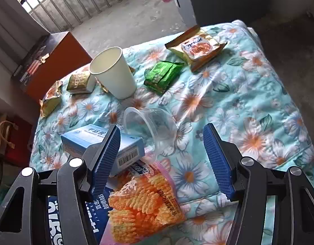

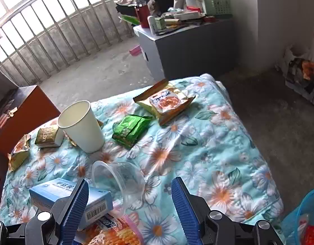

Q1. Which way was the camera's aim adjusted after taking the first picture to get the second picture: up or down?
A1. Up

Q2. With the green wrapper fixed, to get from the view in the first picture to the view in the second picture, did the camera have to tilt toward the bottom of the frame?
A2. No

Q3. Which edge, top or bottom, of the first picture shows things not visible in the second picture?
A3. Bottom

